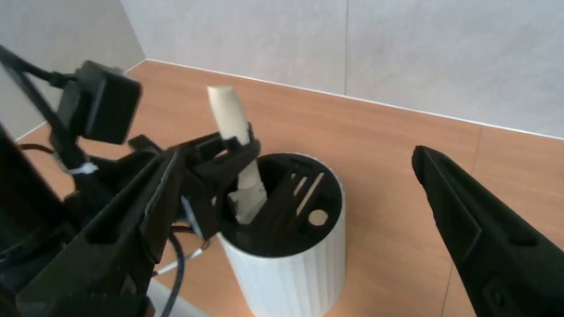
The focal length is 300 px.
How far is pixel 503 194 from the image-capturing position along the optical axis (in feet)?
1.799

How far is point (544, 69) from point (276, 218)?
0.578 m

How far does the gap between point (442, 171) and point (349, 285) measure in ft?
1.337

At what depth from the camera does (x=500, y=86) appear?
1.995 ft

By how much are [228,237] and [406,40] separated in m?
0.557

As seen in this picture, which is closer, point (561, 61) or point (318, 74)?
point (561, 61)

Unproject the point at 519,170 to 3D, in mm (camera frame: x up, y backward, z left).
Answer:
(-23, -583, -456)

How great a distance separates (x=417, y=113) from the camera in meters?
0.737

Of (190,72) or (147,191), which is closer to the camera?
(147,191)

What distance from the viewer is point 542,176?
1.865ft

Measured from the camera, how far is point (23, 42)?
81.7 centimetres

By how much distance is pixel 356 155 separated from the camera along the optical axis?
2.177 ft

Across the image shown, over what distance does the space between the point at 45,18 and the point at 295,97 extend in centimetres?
74.0

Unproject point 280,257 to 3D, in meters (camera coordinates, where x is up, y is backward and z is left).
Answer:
(-0.097, -0.296, 0.002)

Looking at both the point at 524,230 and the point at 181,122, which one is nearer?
the point at 524,230

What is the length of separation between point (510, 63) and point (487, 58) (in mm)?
40

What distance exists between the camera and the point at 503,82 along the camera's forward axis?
0.600 metres

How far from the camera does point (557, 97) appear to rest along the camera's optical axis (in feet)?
1.885

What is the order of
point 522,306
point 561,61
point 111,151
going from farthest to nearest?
point 111,151
point 561,61
point 522,306

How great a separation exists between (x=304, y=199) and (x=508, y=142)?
21.38 inches

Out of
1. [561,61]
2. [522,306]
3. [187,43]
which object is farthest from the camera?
[187,43]

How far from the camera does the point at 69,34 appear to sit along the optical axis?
89.9 cm

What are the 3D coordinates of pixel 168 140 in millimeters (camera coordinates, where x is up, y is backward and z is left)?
(46, -774, 291)
